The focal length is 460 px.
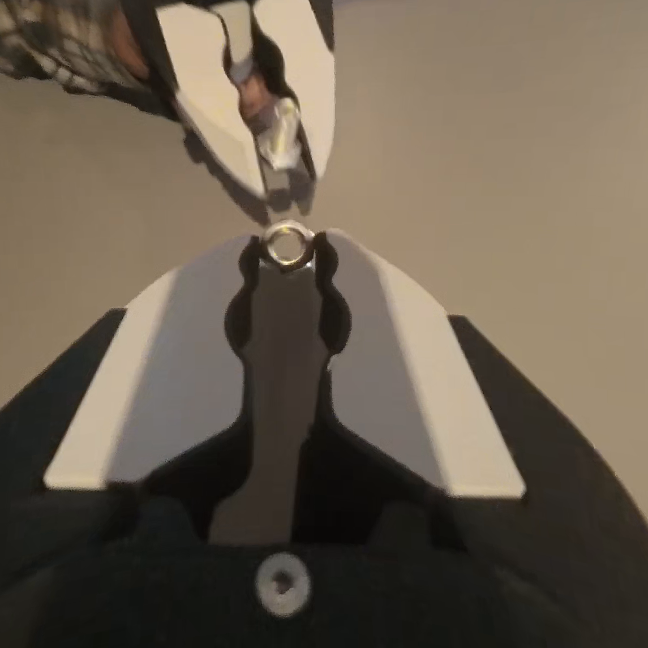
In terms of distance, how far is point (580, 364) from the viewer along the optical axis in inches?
11.32

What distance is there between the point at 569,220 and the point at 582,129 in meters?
0.073

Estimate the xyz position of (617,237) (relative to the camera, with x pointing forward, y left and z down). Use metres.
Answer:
(0.305, -0.188, -0.059)

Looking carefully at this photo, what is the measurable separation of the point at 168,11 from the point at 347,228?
0.162 metres

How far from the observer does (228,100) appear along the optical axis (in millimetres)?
181

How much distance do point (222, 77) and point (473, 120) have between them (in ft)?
0.679

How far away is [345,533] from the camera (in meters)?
0.263

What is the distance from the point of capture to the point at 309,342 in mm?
283

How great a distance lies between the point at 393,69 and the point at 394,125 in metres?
0.050

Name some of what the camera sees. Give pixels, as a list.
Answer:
- small silver hex steel nut (287,248)

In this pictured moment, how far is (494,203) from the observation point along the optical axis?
0.307 metres

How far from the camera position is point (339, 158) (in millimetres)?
309

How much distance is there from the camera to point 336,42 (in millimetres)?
329

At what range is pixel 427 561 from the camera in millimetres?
56

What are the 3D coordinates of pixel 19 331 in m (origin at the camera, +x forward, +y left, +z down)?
(0.276, 0.193, 0.004)
